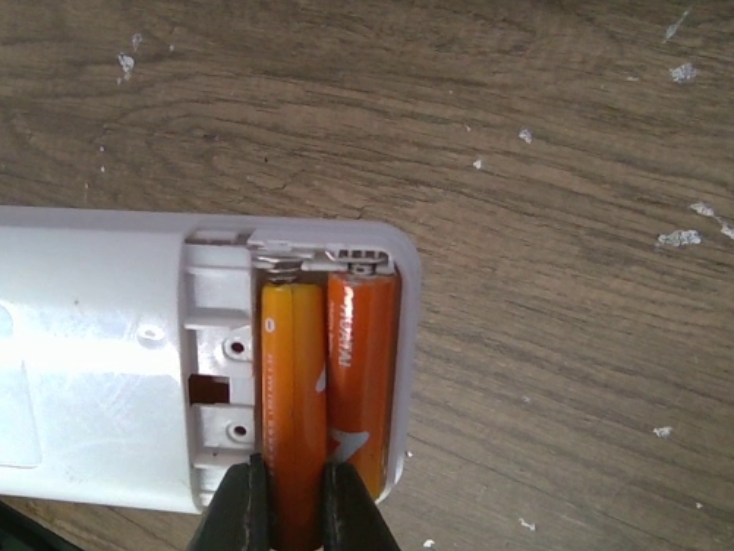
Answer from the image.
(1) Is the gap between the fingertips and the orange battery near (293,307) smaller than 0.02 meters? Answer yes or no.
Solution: No
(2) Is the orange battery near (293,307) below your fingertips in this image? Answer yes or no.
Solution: No
